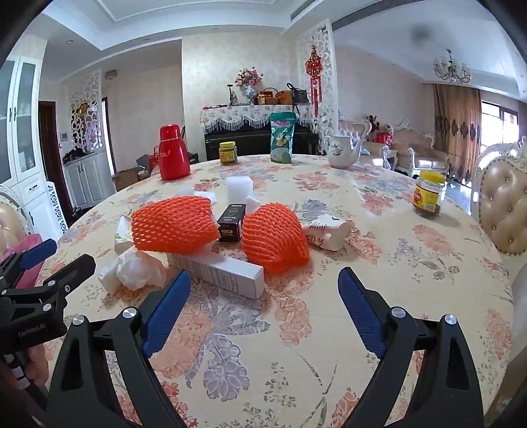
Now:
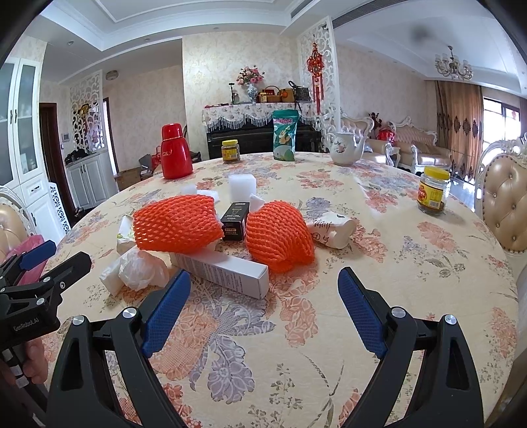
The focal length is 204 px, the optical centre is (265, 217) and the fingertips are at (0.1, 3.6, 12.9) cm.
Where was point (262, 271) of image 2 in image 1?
[257, 272]
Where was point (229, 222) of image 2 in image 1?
[225, 223]
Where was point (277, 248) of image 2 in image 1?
[273, 249]
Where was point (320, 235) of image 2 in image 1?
[315, 237]
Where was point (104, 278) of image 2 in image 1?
[102, 277]
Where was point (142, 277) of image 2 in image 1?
[139, 277]
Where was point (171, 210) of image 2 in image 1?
[169, 211]
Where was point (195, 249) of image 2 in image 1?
[192, 249]
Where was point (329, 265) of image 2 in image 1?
[324, 267]
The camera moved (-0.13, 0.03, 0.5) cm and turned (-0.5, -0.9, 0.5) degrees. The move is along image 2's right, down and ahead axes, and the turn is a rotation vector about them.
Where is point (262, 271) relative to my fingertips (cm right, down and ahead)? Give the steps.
Match in image 1: (257, 272)
Lens distortion: small
Corrected for the turn = (257, 272) rotated by (0.5, 0.9, -0.5) degrees = (261, 270)
Disparity in x = 261 - 262 = -1 px, too small to triangulate
Estimated depth ≈ 22.3 cm
Right of the camera ≈ -0.4 cm
Down from the camera ≈ 6.1 cm
From the fingertips = (right, down, depth) - fingertips = (-0.4, 6.1, 22.3) - (0.1, 3.6, 12.9) = (-0.5, 2.5, 9.4) cm
If I closed now, would that point be between the fingertips? no
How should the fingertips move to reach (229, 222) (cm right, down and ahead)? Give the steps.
Match in image 1: (225, 223)
Lens distortion: small
Corrected for the turn = (225, 223) rotated by (0.5, 0.9, -0.5) degrees = (228, 222)
Disparity in x = 228 - 229 = -1 px, too small to triangulate
Estimated depth ≈ 33.3 cm
Right of the camera ≈ -6.0 cm
Down from the camera ≈ 0.7 cm
From the fingertips = (right, down, depth) - fingertips = (-6.0, 0.7, 33.3) - (0.1, 3.6, 12.9) = (-6.1, -2.9, 20.4) cm
If I closed now, would that point be between the fingertips? no
